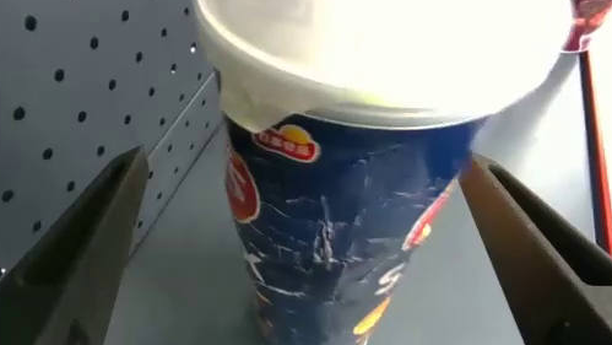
Tell me if the spot at column 28, row 154 is nearer to the camera than 10 centimetres.
Nope.
Which object has the greater depth, the spot at column 103, row 147 or the spot at column 114, row 248?
The spot at column 103, row 147.
Can you tell if the spot at column 191, row 330 is more than 10 centimetres away from the camera?
Yep.
what is distance of the spot at column 476, row 337 to the camera
23.4 centimetres.
how far between the spot at column 103, row 147 and the spot at column 476, row 337
23.7 centimetres.
What's the z-distance of the spot at column 155, row 228 from the camera?
27.3 centimetres.
Find the depth of the spot at column 583, row 128.
34.2 centimetres.
The spot at column 191, row 330 from the spot at column 114, row 248, distance?
15.7 centimetres.
